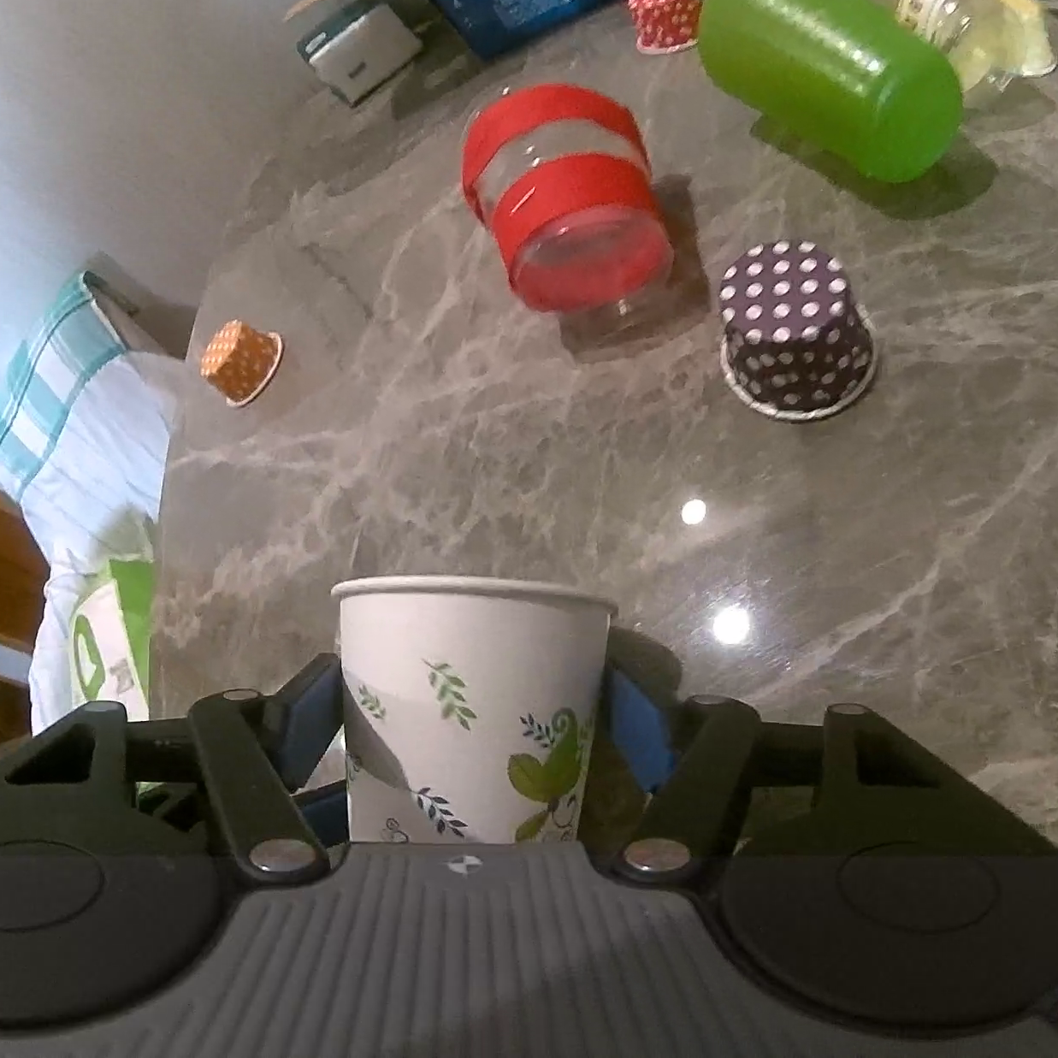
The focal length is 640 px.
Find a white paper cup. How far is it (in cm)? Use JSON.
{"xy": [469, 681], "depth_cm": 10.8}
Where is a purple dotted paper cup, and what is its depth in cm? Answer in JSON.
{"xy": [797, 357], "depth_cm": 14.7}
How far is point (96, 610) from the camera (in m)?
0.80
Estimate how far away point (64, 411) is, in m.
0.74
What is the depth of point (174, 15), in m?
0.45
